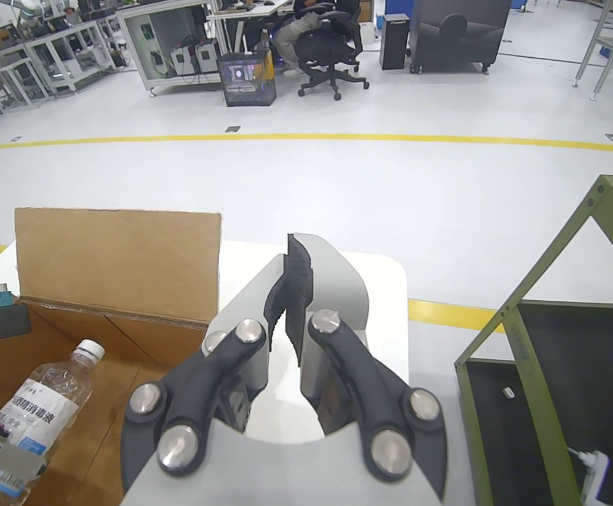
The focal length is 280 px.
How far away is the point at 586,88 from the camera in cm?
256.8

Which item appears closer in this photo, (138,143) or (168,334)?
(168,334)

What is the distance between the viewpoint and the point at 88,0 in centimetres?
361.7

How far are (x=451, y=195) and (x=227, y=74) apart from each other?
2.302 meters

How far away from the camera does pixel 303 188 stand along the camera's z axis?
1.775 metres

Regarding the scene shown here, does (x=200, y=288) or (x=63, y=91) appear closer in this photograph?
(x=200, y=288)

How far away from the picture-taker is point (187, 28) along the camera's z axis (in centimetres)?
305.9

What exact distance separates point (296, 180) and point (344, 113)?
40.68 inches

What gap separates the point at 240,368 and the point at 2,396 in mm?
478

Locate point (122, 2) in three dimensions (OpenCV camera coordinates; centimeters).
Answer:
(-282.0, -387.0, 394.5)

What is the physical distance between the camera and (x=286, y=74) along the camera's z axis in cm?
324.0

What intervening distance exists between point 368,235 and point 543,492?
1097 mm

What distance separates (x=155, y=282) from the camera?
302 millimetres

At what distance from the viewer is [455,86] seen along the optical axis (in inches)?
105.98

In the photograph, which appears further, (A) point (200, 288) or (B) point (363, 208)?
(B) point (363, 208)

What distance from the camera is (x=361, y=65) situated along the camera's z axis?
326.6 centimetres

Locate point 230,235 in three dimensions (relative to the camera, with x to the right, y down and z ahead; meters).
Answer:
(-0.428, -0.099, 1.538)
